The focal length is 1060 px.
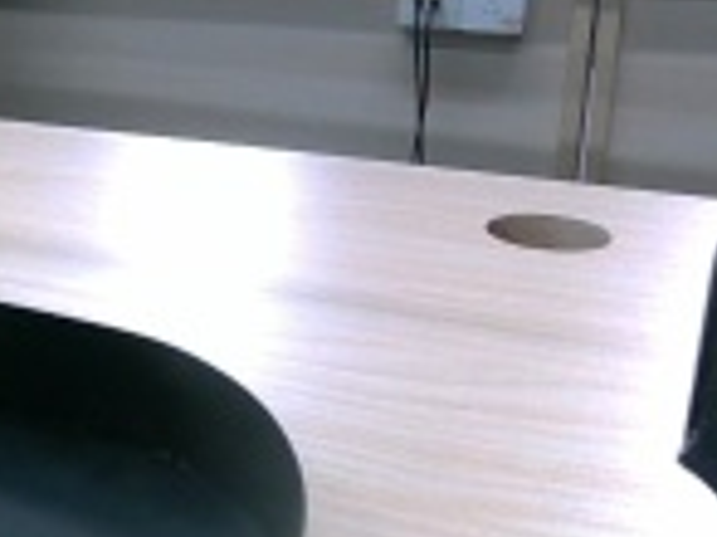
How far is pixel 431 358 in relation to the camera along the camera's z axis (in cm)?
32.9

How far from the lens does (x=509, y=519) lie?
251mm

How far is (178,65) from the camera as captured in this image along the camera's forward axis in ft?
5.149

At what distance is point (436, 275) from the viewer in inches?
15.69

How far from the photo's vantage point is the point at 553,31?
4.605ft

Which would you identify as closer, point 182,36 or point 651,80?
point 651,80

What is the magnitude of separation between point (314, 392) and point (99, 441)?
0.069 metres

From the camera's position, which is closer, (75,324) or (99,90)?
(75,324)

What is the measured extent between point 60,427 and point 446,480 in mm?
96

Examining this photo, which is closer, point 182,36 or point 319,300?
point 319,300

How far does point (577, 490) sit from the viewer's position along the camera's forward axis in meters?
0.266

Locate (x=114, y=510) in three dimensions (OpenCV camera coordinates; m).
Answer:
(-0.054, 0.053, 0.230)

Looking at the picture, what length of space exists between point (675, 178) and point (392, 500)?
1.228 meters

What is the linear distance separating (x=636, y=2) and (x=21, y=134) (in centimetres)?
96.7

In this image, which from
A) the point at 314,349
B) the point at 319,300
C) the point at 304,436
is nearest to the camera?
the point at 304,436

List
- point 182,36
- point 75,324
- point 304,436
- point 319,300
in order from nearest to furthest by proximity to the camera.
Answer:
point 75,324 → point 304,436 → point 319,300 → point 182,36

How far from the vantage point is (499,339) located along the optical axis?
34.8 centimetres

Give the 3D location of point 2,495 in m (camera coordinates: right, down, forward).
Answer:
(-0.080, 0.051, 0.230)

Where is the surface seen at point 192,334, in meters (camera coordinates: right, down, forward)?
(-0.053, 0.021, 0.336)

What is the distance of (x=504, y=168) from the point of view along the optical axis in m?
1.478

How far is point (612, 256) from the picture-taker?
42.7 cm

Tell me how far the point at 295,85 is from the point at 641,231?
3.673ft

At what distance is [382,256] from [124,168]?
0.550 feet
